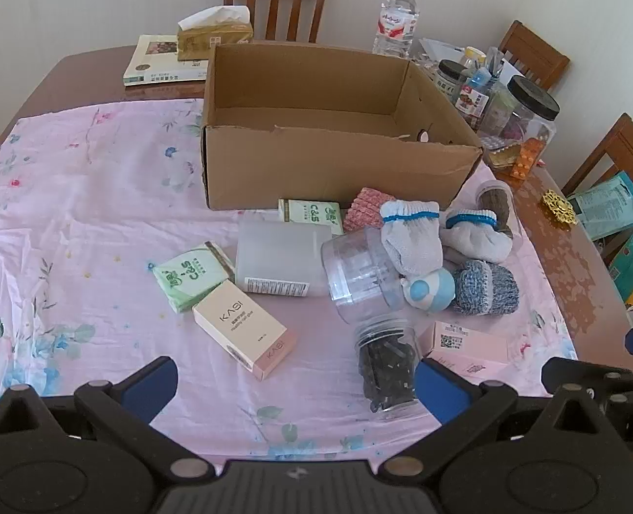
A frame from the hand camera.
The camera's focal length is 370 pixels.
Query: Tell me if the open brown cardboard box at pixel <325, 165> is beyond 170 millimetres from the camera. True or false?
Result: true
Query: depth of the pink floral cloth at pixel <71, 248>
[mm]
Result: 309 millimetres
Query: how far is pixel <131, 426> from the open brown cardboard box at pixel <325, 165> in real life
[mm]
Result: 308 millimetres
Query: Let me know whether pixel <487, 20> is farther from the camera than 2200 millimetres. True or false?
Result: false
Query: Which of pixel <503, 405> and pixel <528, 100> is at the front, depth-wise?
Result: pixel <503, 405>
